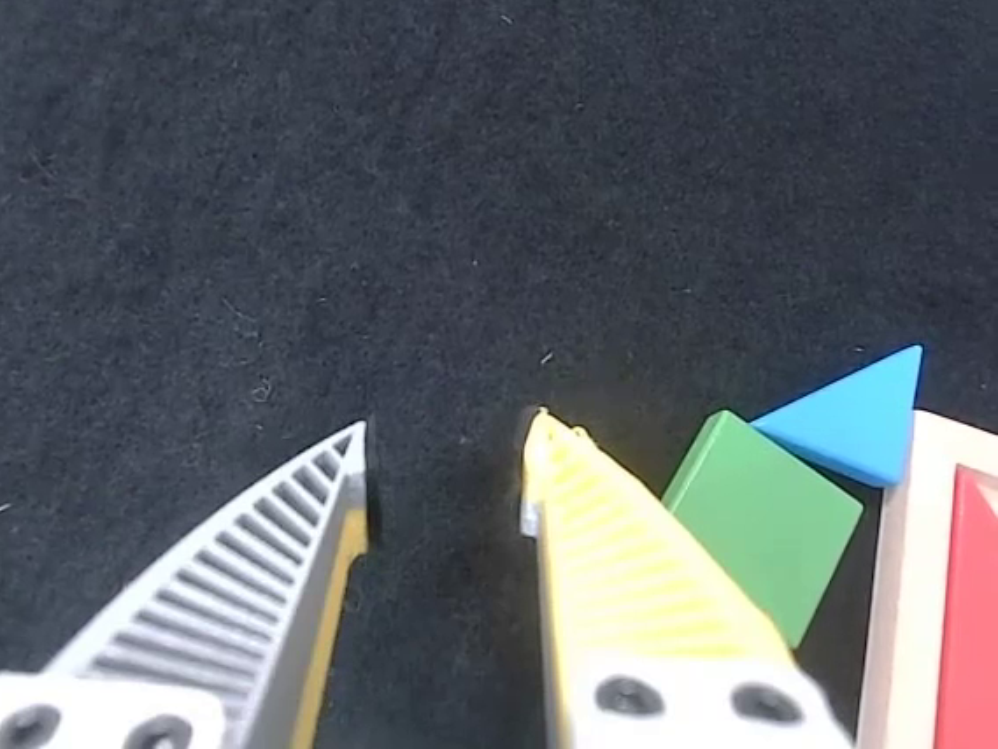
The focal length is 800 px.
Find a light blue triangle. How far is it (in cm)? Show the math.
Pixel: (851, 418)
Endpoints: (834, 381), (885, 487)
Size in the image = √((885 - 834)² + (487 - 381)²) = 118 px
Actual size ≈ 2.5 cm
Distance from the camera = focal length × actual size / size in the image = 800 × 2.5 / 118 = 16.9 cm
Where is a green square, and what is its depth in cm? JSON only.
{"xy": [762, 513], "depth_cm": 16.2}
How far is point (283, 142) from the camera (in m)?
0.188
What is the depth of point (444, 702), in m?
0.154
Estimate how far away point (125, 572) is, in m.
0.155
